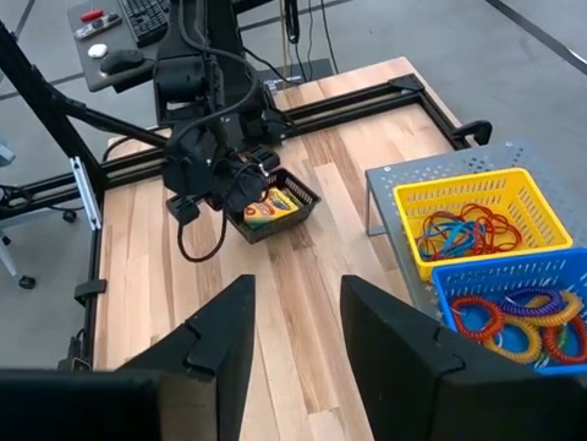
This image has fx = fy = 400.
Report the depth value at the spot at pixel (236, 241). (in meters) I'd estimate 0.733 m.
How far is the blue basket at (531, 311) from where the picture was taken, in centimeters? Roughly 40.6 cm from the viewpoint.
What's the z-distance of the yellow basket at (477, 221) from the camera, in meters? Its depth is about 0.489 m.
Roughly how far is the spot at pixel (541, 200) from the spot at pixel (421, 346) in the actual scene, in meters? It's about 0.464 m.
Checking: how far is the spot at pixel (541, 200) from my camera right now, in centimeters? Estimated at 45.7 cm.
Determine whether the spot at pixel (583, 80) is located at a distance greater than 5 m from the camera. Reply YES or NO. NO
